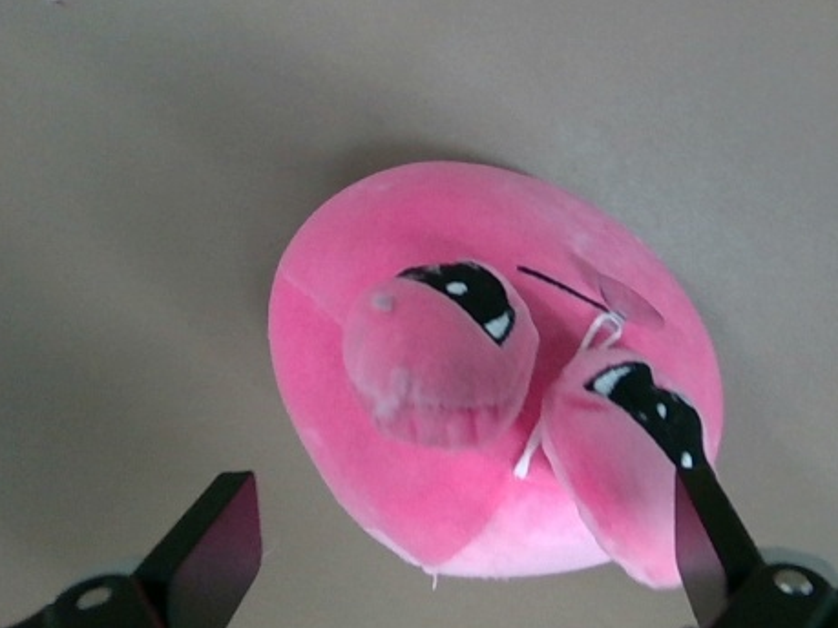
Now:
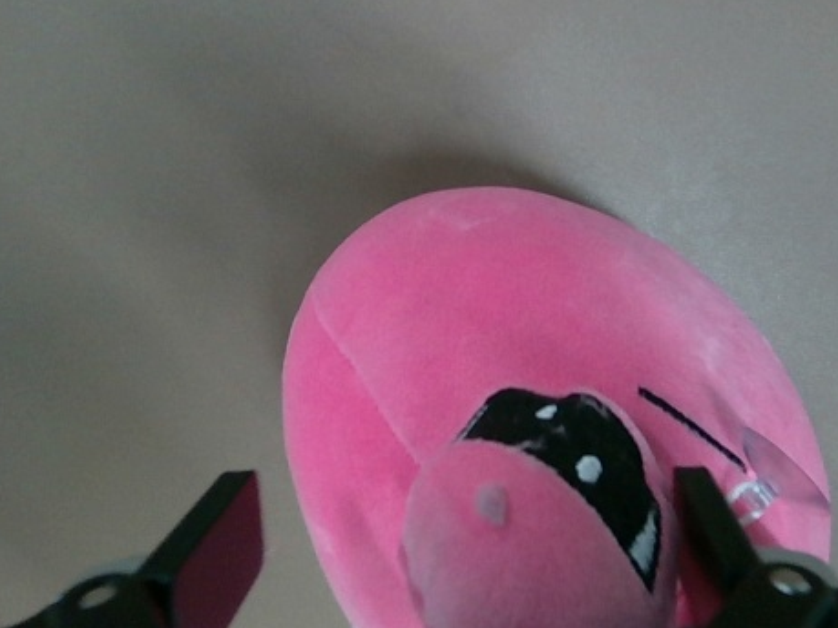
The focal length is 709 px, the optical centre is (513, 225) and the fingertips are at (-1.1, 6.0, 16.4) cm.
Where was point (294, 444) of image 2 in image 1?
[281, 372]
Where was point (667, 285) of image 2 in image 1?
[542, 202]
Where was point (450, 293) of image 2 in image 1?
[372, 229]
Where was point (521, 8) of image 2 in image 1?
[413, 27]
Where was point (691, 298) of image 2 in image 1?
[564, 210]
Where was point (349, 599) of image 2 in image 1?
[347, 492]
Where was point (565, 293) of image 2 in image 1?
[456, 213]
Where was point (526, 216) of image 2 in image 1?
[431, 173]
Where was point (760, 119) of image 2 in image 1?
[625, 79]
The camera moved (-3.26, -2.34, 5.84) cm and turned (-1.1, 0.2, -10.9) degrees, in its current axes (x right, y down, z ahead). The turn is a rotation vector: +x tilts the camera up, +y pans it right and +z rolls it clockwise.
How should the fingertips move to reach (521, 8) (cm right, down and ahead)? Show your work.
Match in image 1: (413, 27)
Lens distortion: small
Corrected for the turn = (413, 27) rotated by (1.1, -0.2, 10.9) degrees = (451, -3)
Parallax in x = 451 − 521 = -70 px
Pixels from centre = 451 − 513 = -62 px
Depth = (focal length × move right − pixels from centre × move ahead) ÷ parallax = (709 × (-3.26) − (-62) × 5.84) ÷ (-70) = (-2311.34 − (-362.08)) ÷ (-70) = -1949.26 ÷ (-70) = 27.8 cm
Right of the camera = (x − centre x) × depth ÷ focal length = (521 − 513) × 27.8 ÷ 709 = 0.3 cm
Down from the camera = (y − centre y) × depth ÷ focal length = (8 − 225) × 27.8 ÷ 709 = -8.5 cm
Offset = (right, down, depth) − fingertips = (0.3, -8.5, 27.8) − (-1.1, 6.0, 16.4) = (1.4, -14.5, 11.4) cm
Between the fingers? no
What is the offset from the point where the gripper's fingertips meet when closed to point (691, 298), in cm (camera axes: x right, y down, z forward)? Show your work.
Match in image 1: (564, 210)
Lens distortion: small
Corrected for the turn = (564, 210) rotated by (1.1, -0.2, 10.9) degrees = (565, 206)
Parallax in x = 565 − 691 = -126 px
Pixels from centre = 565 − 513 = 52 px
Depth = (focal length × move right − pixels from centre × move ahead) ÷ parallax = (709 × (-3.26) − 52 × 5.84) ÷ (-126) = (-2311.34 − 303.68) ÷ (-126) = -2615.02 ÷ (-126) = 20.8 cm
Right of the camera = (x − centre x) × depth ÷ focal length = (691 − 513) × 20.8 ÷ 709 = 5.2 cm
Down from the camera = (y − centre y) × depth ÷ focal length = (298 − 225) × 20.8 ÷ 709 = 2.1 cm
Offset = (right, down, depth) − fingertips = (5.2, 2.1, 20.8) − (-1.1, 6.0, 16.4) = (6.3, -3.9, 4.4) cm
Between the fingers? no
